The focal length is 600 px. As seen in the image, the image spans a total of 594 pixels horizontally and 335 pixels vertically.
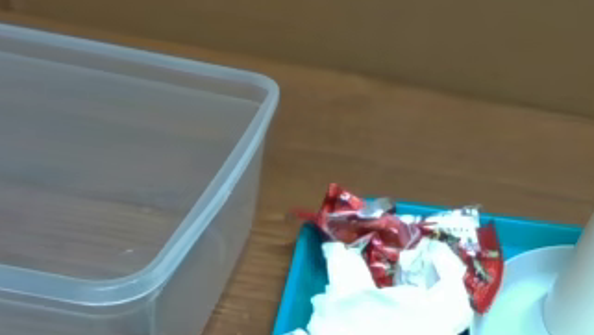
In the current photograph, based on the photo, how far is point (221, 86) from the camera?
1.156 feet

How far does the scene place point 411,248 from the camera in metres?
0.342

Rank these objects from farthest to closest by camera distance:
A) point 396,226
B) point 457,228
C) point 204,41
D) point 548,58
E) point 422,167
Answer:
point 204,41, point 548,58, point 422,167, point 457,228, point 396,226

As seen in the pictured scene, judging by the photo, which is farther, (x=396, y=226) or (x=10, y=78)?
(x=10, y=78)

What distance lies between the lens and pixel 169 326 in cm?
24.8

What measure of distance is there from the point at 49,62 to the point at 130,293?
21.6 centimetres

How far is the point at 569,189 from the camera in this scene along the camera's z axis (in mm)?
460

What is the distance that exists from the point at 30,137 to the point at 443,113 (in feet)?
1.113

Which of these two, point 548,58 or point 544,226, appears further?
point 548,58

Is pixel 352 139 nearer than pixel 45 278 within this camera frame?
No

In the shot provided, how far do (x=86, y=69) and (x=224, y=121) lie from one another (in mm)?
84

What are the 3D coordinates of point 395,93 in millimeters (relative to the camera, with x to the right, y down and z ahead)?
(98, -73, 590)

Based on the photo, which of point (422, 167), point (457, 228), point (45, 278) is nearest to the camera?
point (45, 278)

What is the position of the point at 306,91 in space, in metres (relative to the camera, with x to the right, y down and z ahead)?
(0.011, -0.072, 0.576)

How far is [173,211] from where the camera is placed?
15.81 inches

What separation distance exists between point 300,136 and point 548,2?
0.270 meters

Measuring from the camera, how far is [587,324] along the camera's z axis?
0.292 meters

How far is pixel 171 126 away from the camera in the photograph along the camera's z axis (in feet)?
1.233

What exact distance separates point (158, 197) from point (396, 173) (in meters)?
0.174

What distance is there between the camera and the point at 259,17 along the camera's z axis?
61.9 centimetres

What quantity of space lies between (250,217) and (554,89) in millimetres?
372

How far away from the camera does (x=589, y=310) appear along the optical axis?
0.290 metres

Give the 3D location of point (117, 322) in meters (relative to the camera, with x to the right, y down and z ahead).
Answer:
(-0.057, 0.051, 0.210)
